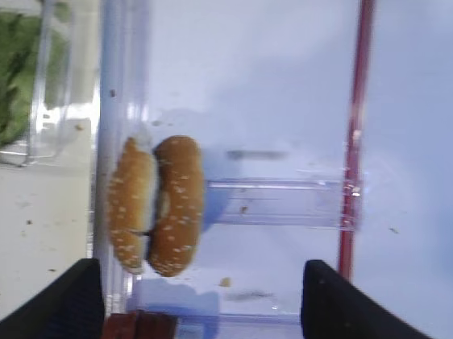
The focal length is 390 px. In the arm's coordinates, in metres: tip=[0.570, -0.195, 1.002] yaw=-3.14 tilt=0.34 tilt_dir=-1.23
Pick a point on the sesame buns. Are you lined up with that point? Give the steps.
Sesame buns: pixel (181, 201)
Spot straight below the gripper: (227, 208)
Offset right in the image ≈ -0.023 m
Offset up in the image ≈ 0.015 m
Image right, in the arm's axes = (cos(yaw), sin(yaw)) = (cos(-3.14), sin(-3.14)) = (-1.000, -0.002)
Image up, in the arm's axes = (-sin(yaw), cos(yaw)) = (0.002, -1.000)
Move = offset right · image right + offset up · image up = -0.023 · (-1.000, -0.002) + 0.015 · (0.002, -1.000) = (0.023, -0.015) m
New position = tip + move = (0.570, -0.195) + (0.023, -0.015) = (0.593, -0.210) m
Length of the move = √(0.023² + (-0.015)²) = 0.027 m
Lined up (within 0.02 m)? 0.027 ≥ 0.02, so no
